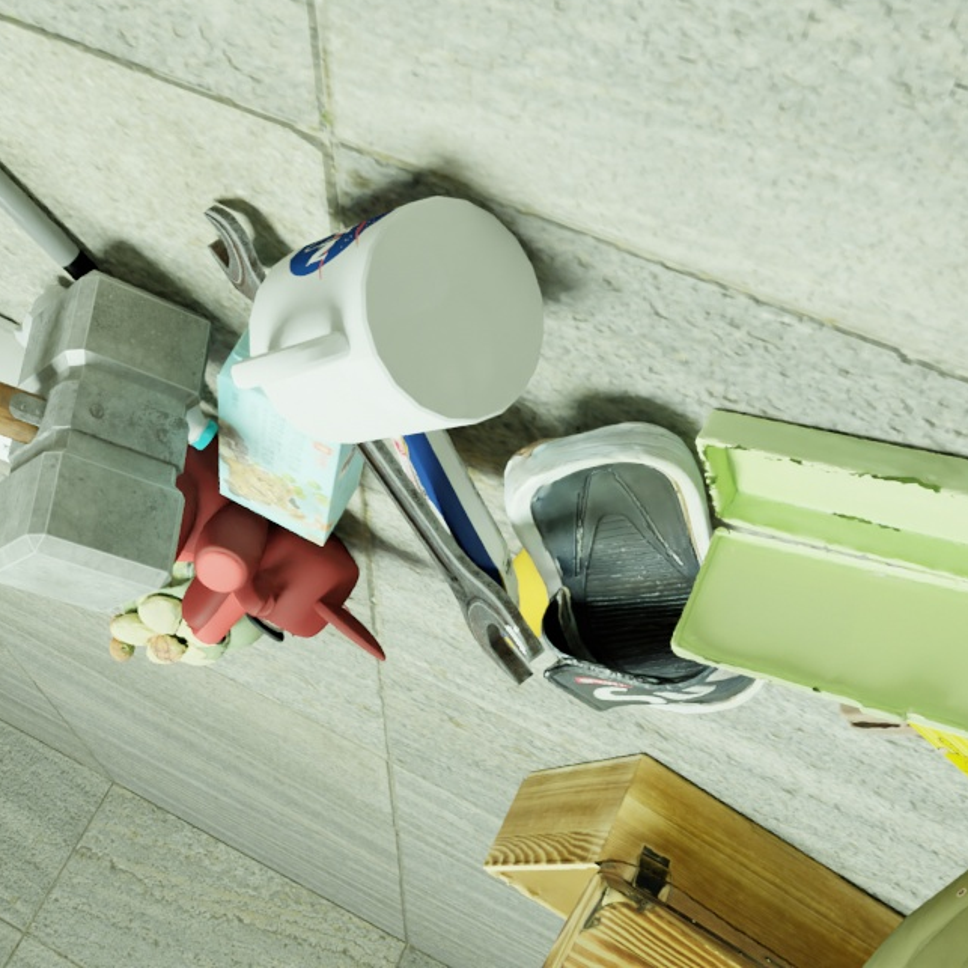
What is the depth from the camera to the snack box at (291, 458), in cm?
78.7
